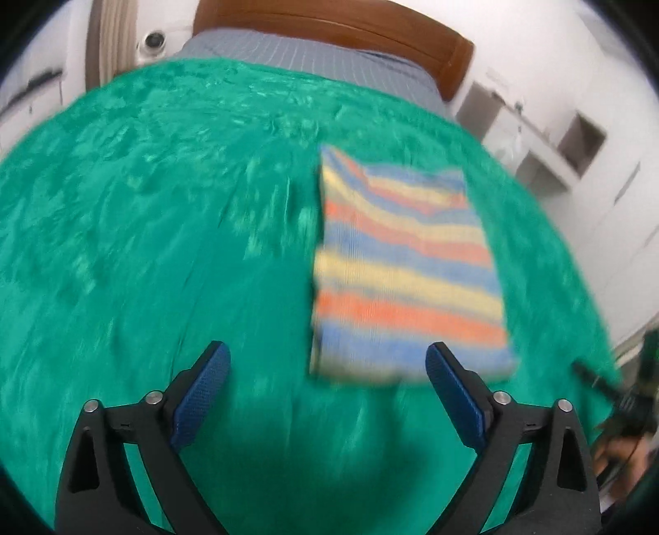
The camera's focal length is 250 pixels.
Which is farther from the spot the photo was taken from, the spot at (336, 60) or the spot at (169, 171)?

the spot at (336, 60)

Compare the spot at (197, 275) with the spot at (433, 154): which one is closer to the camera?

the spot at (197, 275)

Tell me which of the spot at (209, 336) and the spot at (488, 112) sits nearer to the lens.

the spot at (209, 336)

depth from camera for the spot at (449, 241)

233 mm

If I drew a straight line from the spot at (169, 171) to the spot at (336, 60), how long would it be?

1149 mm

